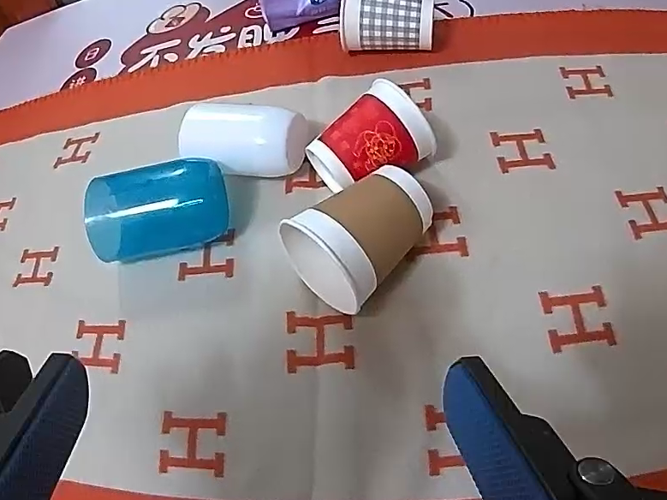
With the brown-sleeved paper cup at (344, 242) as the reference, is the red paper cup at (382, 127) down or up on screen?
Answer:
up
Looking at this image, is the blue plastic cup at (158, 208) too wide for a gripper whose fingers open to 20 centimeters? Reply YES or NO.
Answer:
NO
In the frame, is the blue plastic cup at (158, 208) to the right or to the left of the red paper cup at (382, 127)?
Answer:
left
